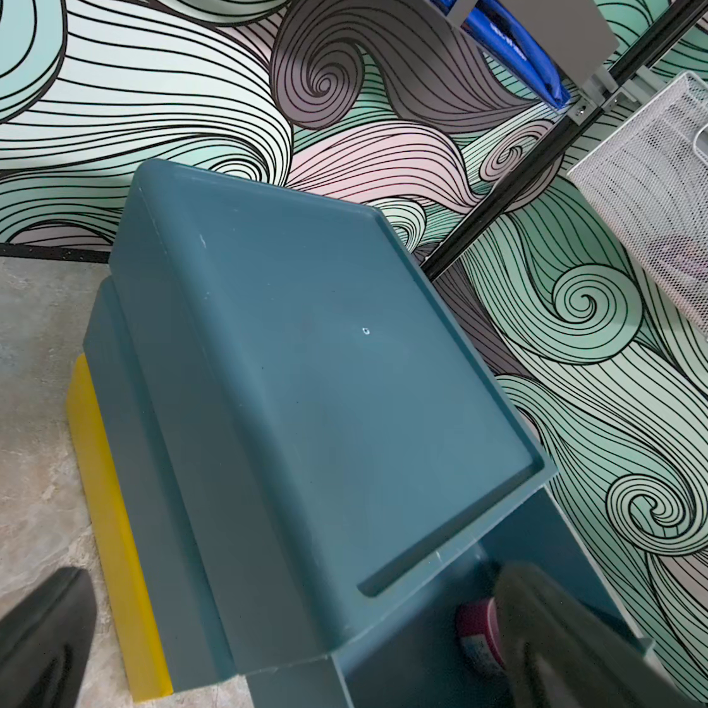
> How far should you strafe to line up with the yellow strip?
left by 0.086 meters
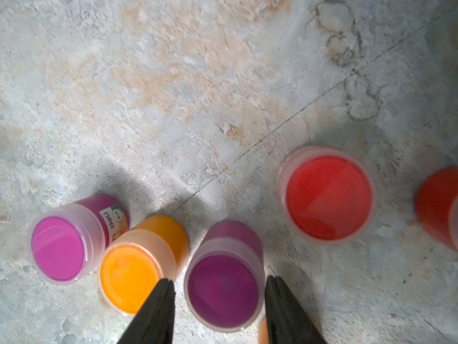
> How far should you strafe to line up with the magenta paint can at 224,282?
right by 0.003 meters
